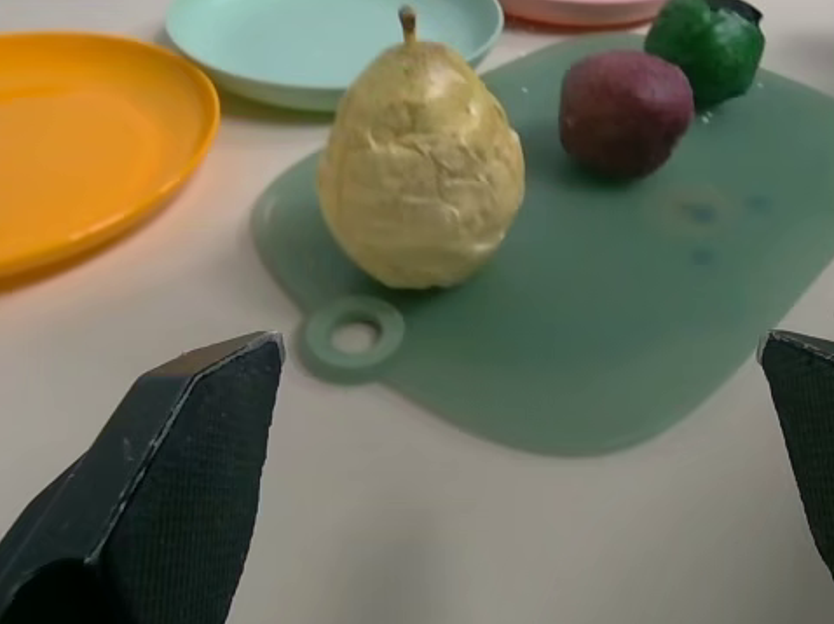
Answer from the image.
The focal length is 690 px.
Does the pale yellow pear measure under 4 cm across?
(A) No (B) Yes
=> (A)
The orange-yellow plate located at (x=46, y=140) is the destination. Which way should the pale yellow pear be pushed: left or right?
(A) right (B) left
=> (B)
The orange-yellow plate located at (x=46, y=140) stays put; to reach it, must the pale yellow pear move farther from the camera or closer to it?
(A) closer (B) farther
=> (B)
